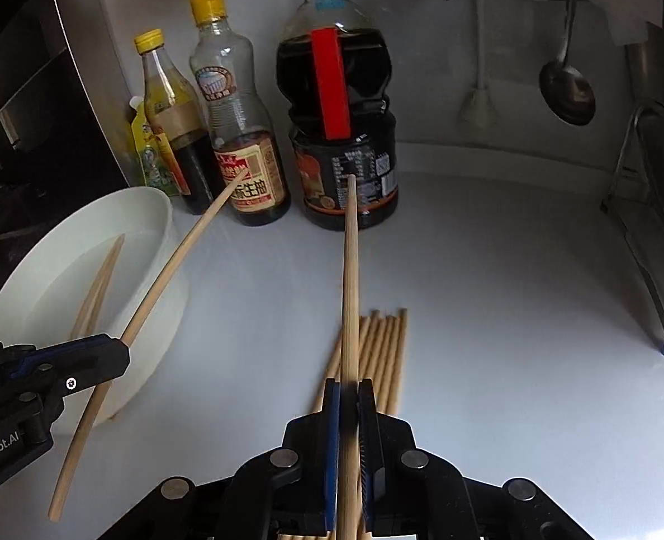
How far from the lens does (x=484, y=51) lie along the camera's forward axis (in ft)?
0.963

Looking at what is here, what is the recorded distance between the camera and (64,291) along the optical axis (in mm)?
334

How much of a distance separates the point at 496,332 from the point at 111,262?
1.324 feet

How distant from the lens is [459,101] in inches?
13.73

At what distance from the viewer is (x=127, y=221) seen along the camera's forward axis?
0.380m

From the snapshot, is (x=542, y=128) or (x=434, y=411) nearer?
(x=434, y=411)

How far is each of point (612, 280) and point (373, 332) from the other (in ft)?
0.821

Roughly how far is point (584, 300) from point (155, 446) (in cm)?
38.3

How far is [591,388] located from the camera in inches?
7.58

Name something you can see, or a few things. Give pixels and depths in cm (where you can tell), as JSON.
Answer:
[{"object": "single chopstick", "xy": [351, 278]}, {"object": "ladle", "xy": [565, 82], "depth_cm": 23.9}, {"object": "dark cooker hood", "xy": [4, 99]}]

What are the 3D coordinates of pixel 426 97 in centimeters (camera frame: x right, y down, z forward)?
(10.7, -20.7, 35.8)

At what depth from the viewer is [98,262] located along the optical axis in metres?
0.359

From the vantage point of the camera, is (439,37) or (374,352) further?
(439,37)

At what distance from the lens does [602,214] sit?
0.328 metres

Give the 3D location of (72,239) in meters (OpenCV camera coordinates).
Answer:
(-0.348, -0.053, 0.364)

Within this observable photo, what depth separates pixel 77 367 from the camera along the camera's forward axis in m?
0.111

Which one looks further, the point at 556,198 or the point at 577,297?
the point at 556,198

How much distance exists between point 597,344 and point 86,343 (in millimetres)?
344
